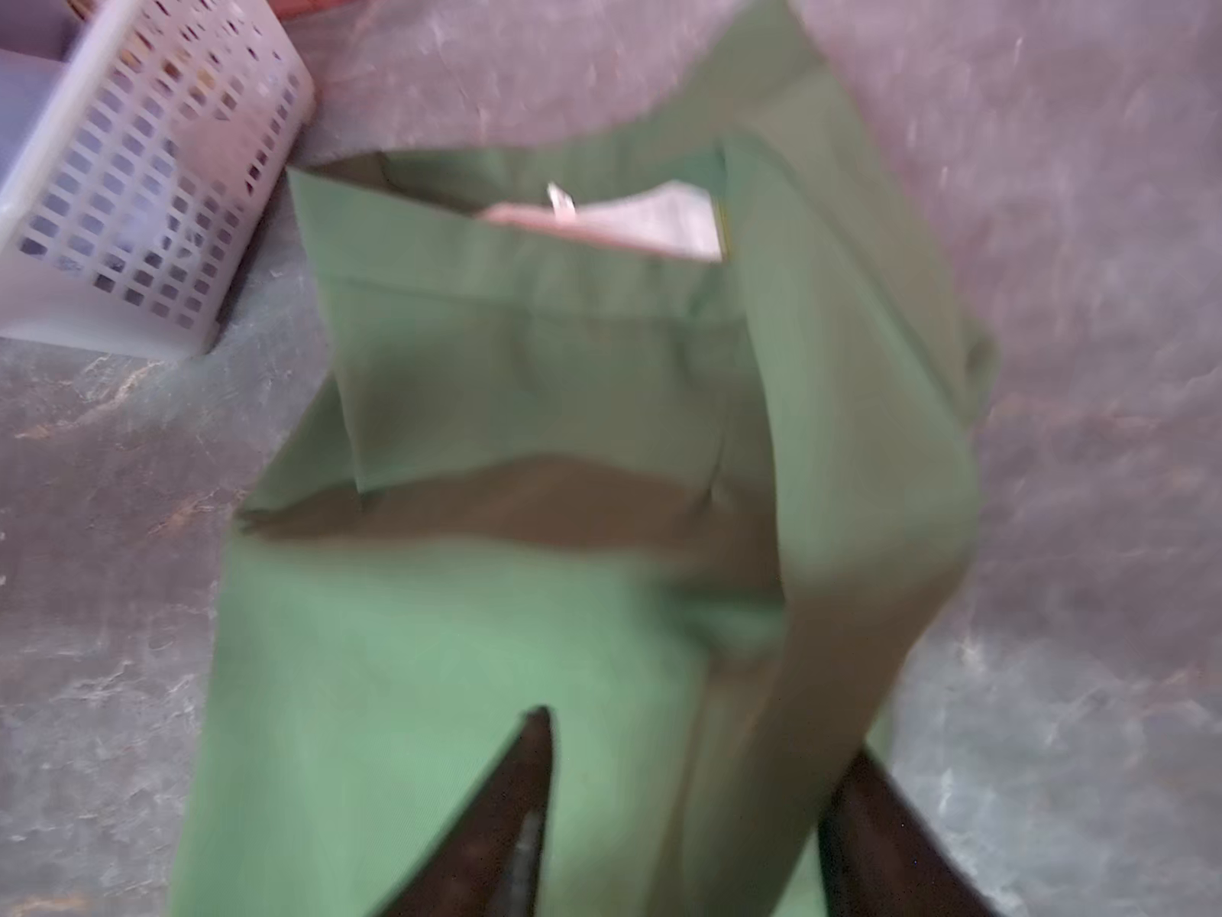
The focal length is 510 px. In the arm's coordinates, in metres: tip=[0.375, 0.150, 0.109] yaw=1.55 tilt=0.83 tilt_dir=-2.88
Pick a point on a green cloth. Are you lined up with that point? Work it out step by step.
Green cloth: pixel (671, 482)
Going straight down, the gripper lands at: (759, 689)
Offset right in the picture ≈ -0.022 m
Offset up in the picture ≈ 0.065 m
Picture right, in the arm's axes = (cos(yaw), sin(yaw)) = (cos(1.55), sin(1.55)) = (0.021, 1.000)
Picture up, in the arm's axes = (-sin(yaw), cos(yaw)) = (-1.000, 0.021)
Move = offset right × picture right + offset up × picture up = -0.022 × (0.021, 1.000) + 0.065 × (-1.000, 0.021) = (-0.065, -0.021) m
New position = tip + move = (0.375, 0.150) + (-0.065, -0.021) = (0.310, 0.129) m
Distance to move = √((-0.065)² + (-0.021)²) = 0.068 m
Lined up (within 0.02 m)? 0.068 ≥ 0.02, so no
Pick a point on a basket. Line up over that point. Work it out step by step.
Basket: pixel (111, 237)
Going straight down, the gripper lands at: (759, 689)
Offset right in the picture ≈ -0.293 m
Offset up in the picture ≈ 0.185 m
Picture right, in the arm's axes = (cos(yaw), sin(yaw)) = (cos(1.55), sin(1.55)) = (0.021, 1.000)
Picture up, in the arm's axes = (-sin(yaw), cos(yaw)) = (-1.000, 0.021)
Move = offset right × picture right + offset up × picture up = -0.293 × (0.021, 1.000) + 0.185 × (-1.000, 0.021) = (-0.191, -0.289) m
New position = tip + move = (0.375, 0.150) + (-0.191, -0.289) = (0.184, -0.139) m
Distance to move = √((-0.191)² + (-0.289)²) = 0.346 m
Lined up to begin with (within 0.02 m)? 0.346 ≥ 0.02, so no
